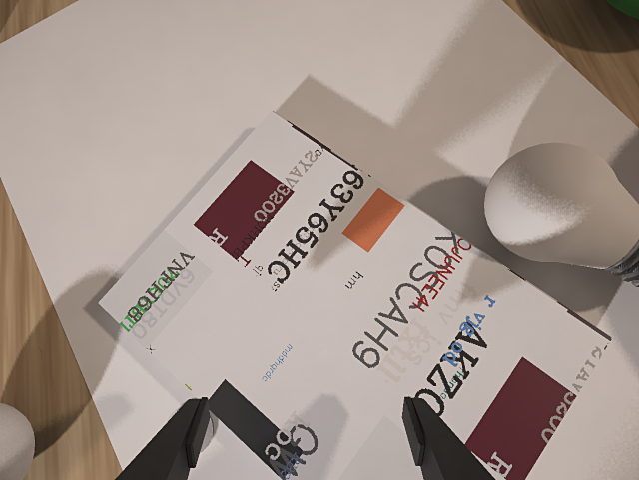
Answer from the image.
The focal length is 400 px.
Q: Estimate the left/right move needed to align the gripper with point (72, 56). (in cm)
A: My estimate is 13.9cm to the left.
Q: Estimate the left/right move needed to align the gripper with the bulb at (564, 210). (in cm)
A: My estimate is 9.1cm to the right.
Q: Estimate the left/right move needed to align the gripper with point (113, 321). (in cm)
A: My estimate is 9.2cm to the left.
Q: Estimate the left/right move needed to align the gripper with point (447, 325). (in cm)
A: My estimate is 5.6cm to the right.
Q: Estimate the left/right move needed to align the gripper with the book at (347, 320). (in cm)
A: My estimate is 1.7cm to the right.
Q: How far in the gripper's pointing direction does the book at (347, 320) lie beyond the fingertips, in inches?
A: About 1.6in.
